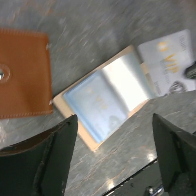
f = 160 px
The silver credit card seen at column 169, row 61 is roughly 54 mm across.
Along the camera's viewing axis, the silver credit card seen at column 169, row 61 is 191 mm out.
